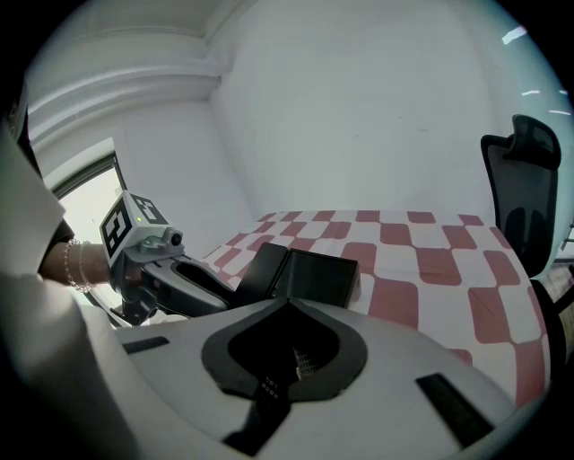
Input: Find the depth of the black handset at pixel column 259, row 269. Report lengths in m. Format: JSON
Output: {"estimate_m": 0.15}
Input: Checking: how far is the point at column 352, row 235 from the black handset at pixel column 259, row 269 (m)? Format: JSON
Output: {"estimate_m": 0.23}
Input: Depth estimate for the point at column 395, row 233, please. Report lengths in m. Format: JSON
Output: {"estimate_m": 0.25}
Input: What is the true 3D distance from the point at column 395, row 233 to the point at column 211, row 185 (m)? Format: JSON
Output: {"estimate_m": 1.51}
Input: Farther one, the point at column 352, row 235 or the point at column 258, row 168? Format: JSON
Output: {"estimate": "point at column 258, row 168"}
Input: If I'm looking through this camera, how far away is the point at column 354, row 215 (m)? Format: JSON
Output: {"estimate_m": 0.38}
Input: I want to know how far the point at column 216, row 295 is from the camera. Report lengths in m. Format: JSON
Output: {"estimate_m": 0.13}
